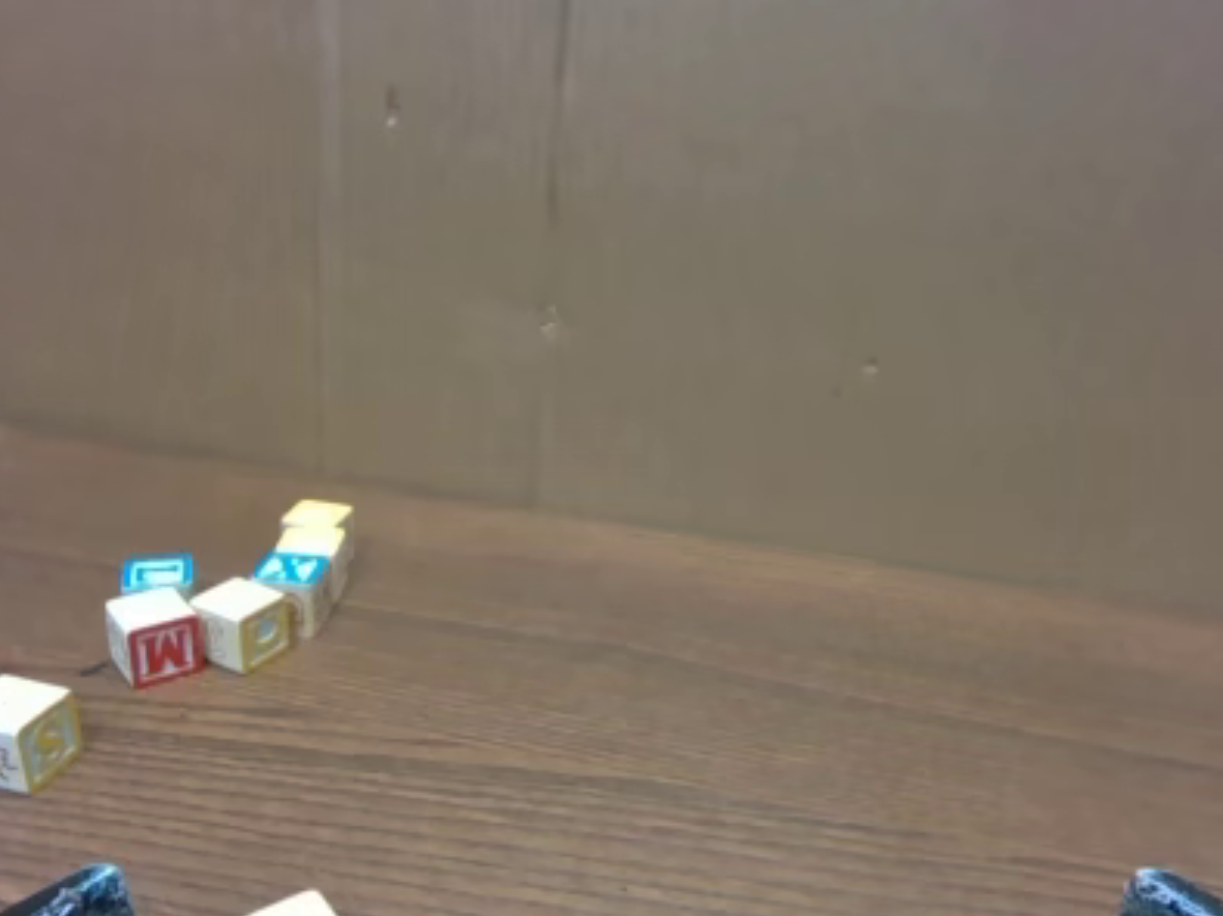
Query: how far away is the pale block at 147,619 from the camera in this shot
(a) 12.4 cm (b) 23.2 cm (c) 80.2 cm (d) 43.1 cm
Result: d
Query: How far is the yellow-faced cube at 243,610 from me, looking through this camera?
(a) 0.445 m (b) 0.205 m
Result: a
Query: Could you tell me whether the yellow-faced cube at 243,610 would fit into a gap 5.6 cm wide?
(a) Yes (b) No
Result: a
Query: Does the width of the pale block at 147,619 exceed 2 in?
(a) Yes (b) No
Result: b
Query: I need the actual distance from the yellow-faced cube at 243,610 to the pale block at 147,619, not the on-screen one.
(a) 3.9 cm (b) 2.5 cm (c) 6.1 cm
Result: a
